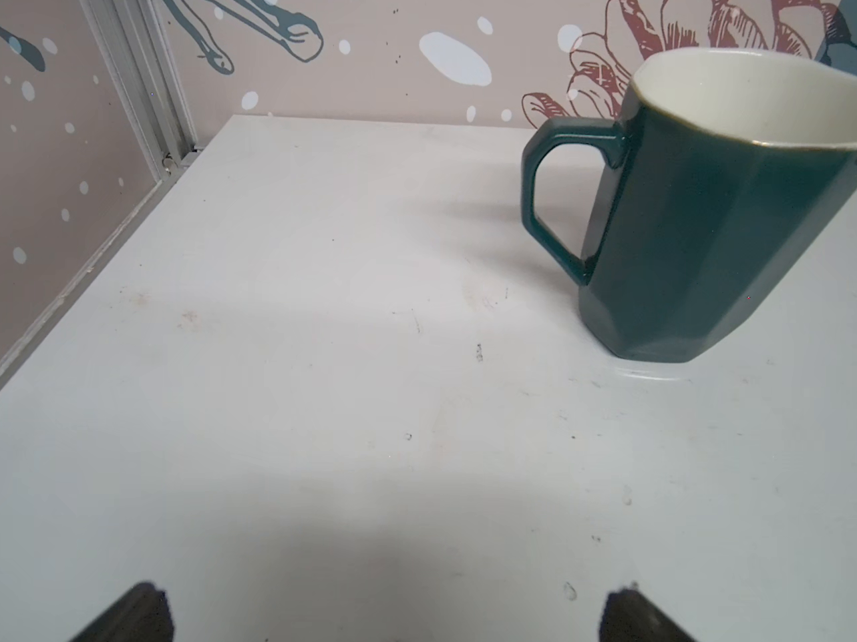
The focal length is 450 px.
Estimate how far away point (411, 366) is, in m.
0.224
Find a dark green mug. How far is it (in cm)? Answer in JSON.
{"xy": [713, 217], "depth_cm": 16.0}
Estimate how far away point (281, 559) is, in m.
0.168
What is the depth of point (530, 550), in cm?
16.8
